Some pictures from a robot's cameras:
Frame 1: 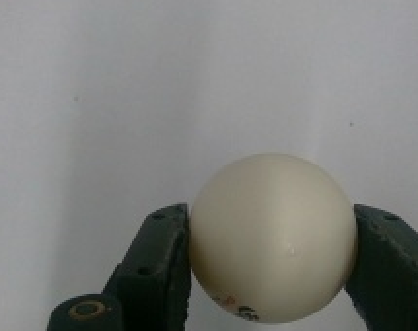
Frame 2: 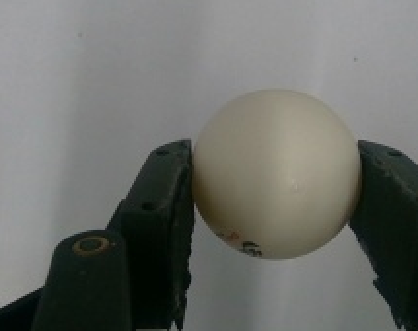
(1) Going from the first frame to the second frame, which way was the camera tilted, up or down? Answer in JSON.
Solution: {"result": "down"}
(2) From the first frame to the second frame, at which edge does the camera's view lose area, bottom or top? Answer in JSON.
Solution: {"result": "top"}
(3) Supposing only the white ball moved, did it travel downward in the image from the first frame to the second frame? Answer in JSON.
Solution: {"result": "no"}
